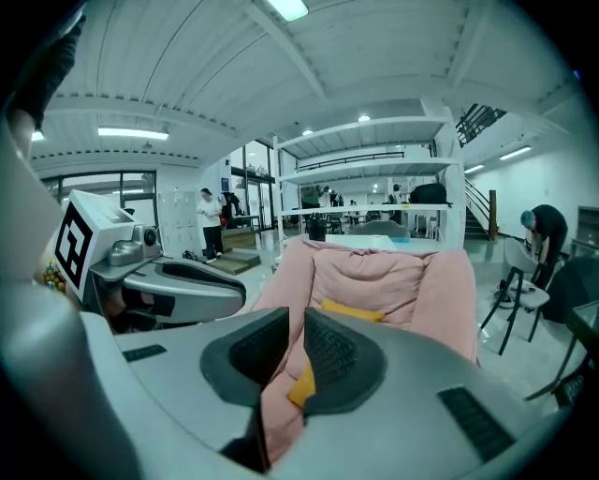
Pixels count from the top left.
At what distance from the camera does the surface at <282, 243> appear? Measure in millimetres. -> Roughly 1824 millimetres.
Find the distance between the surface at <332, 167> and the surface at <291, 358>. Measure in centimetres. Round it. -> About 155 centimetres.
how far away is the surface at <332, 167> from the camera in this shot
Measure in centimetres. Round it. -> 137 centimetres.
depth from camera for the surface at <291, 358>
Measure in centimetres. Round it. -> Depth: 43 centimetres.
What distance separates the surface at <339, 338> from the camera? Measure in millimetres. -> Roughly 68 millimetres.
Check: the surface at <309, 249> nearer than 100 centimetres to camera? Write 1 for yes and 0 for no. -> 1
